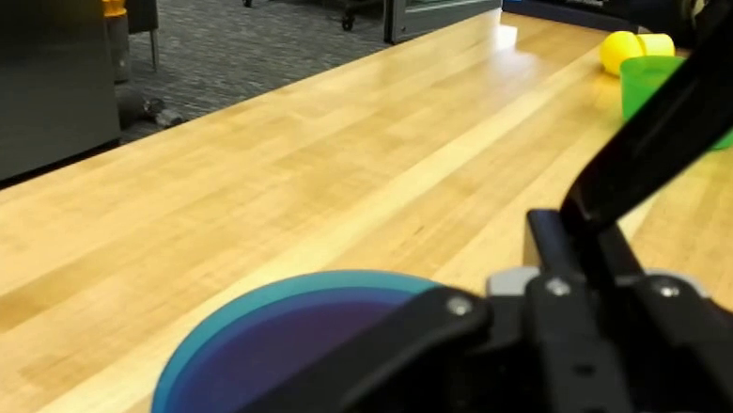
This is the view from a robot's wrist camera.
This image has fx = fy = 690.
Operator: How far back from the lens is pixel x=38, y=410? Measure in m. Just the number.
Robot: 0.290
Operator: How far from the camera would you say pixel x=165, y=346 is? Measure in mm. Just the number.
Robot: 324
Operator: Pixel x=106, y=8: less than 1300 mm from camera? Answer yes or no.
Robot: no
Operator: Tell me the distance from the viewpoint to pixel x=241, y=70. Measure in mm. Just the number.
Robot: 3737
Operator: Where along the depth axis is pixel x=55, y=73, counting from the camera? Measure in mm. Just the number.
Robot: 2518
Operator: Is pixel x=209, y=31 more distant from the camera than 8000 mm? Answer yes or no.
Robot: no
